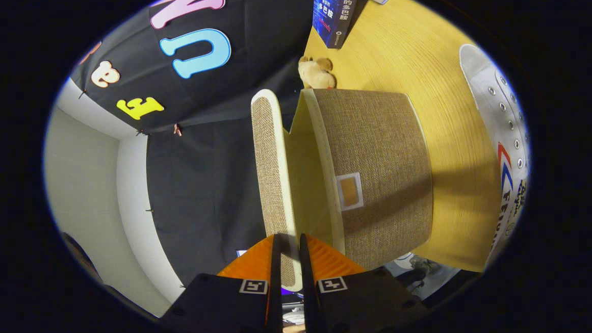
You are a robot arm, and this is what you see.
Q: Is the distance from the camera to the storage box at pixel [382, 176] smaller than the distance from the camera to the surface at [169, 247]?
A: yes
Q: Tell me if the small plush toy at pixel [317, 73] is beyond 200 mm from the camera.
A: yes
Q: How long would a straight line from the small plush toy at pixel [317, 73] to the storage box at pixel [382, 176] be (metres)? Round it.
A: ~0.44 m
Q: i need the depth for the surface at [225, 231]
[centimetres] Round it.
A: About 98 cm.
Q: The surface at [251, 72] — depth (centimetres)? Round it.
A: The depth is 76 cm.
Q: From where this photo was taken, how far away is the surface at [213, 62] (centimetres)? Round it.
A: 59 cm from the camera.
